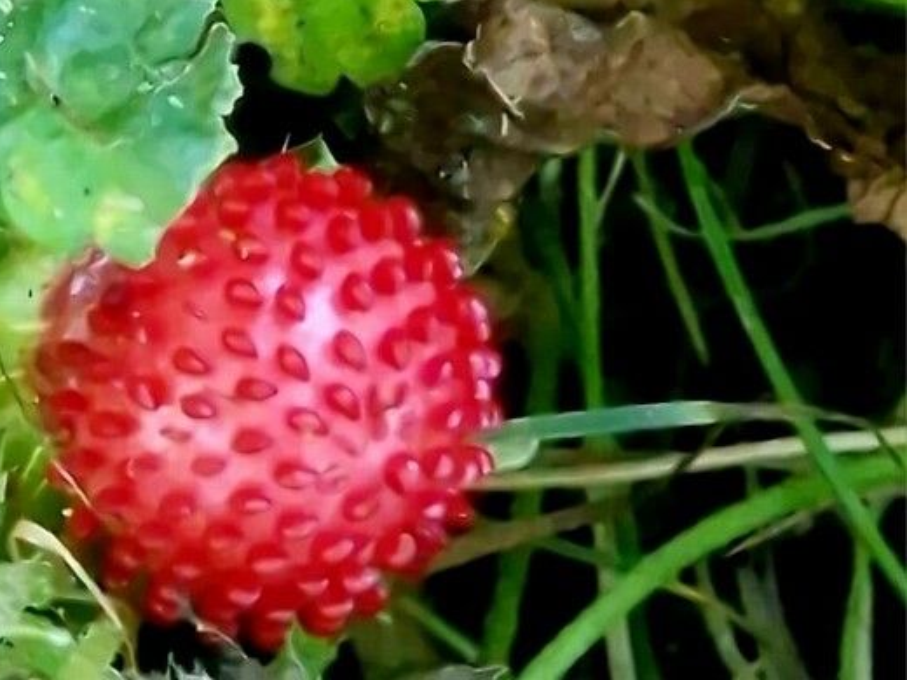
How wide should I open the fingers to get around the mock strawberry fruit? In inches, please. Answer: ~0.5 in
Estimate depth: the mock strawberry fruit. In inches, please. Answer: ~3.0 in
How far is it from the brown dried leaf at [634, 63] over to the mock strawberry fruit at [271, 401]? In inches, please. Answer: ~0.6 in
